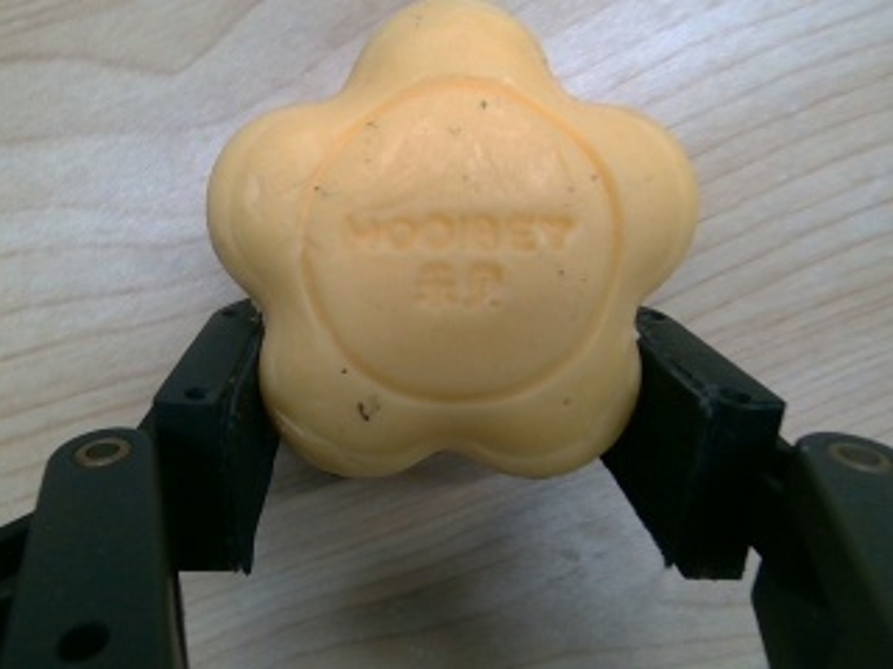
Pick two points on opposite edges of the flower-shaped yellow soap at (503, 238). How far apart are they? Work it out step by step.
True size ≈ 5.5 cm
Endpoints: (213, 238), (690, 238)
Size in pixels = 690 − 213 = 477 px
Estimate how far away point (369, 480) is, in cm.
11.2
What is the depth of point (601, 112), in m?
0.067
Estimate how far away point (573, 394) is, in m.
0.066
